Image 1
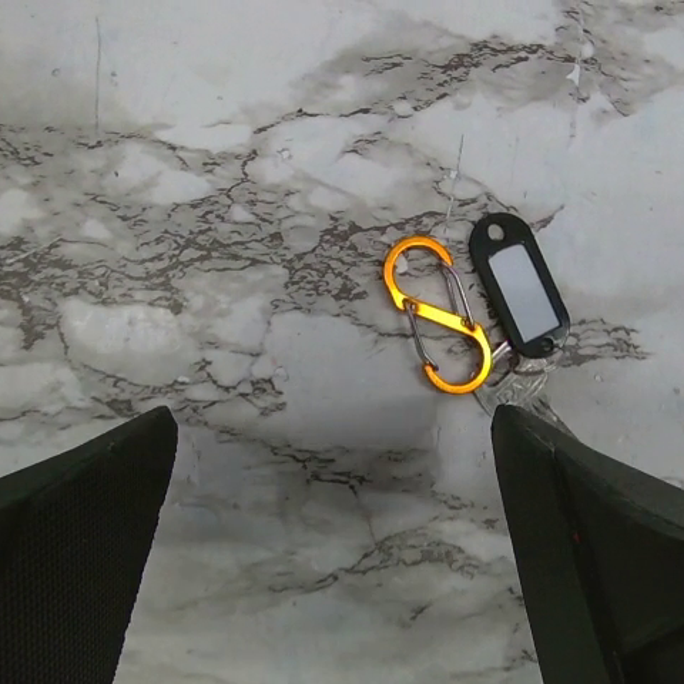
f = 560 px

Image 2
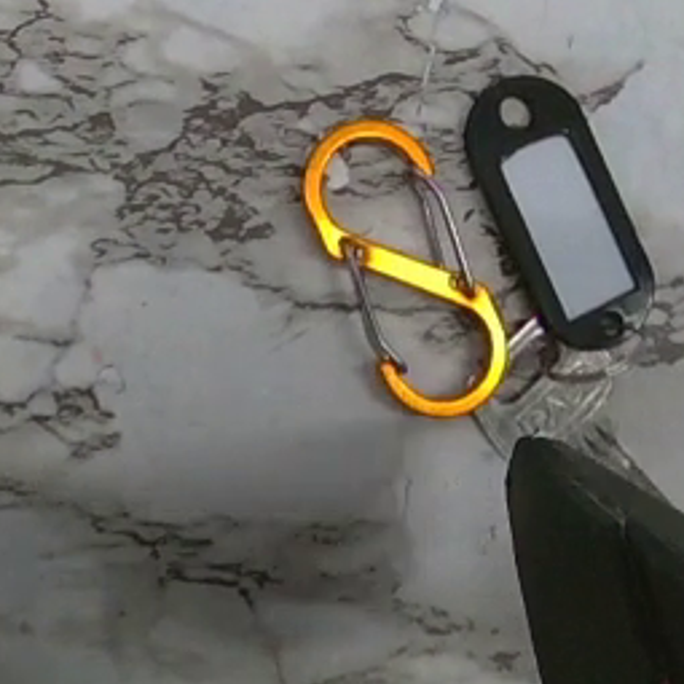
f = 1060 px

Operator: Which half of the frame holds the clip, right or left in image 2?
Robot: Right
